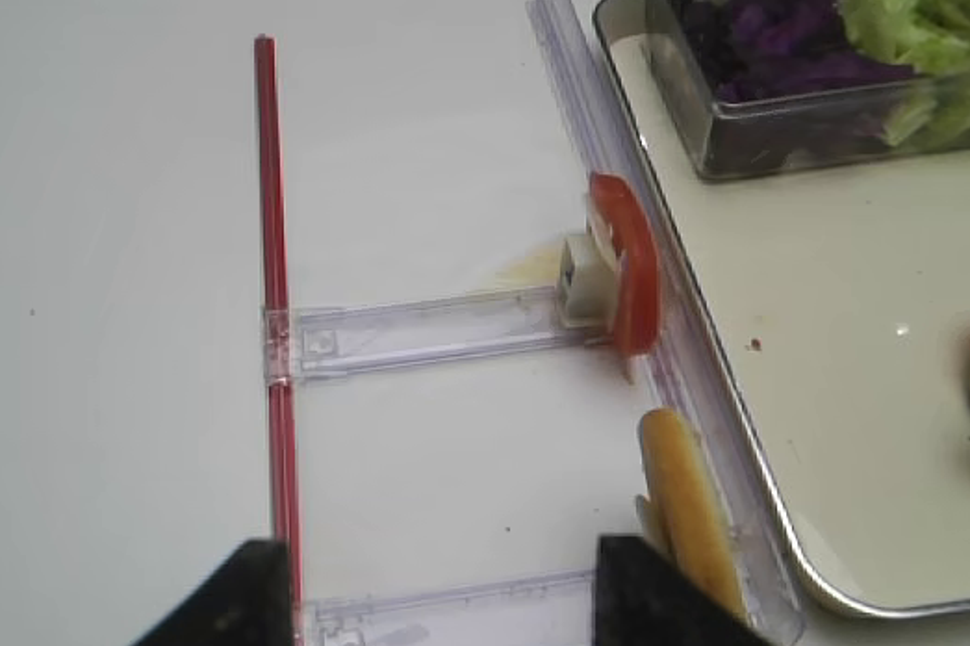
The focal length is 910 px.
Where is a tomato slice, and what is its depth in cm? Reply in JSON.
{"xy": [640, 303], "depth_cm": 35.9}
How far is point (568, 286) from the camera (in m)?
0.391
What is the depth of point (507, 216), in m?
0.451
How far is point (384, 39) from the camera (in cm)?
53.0
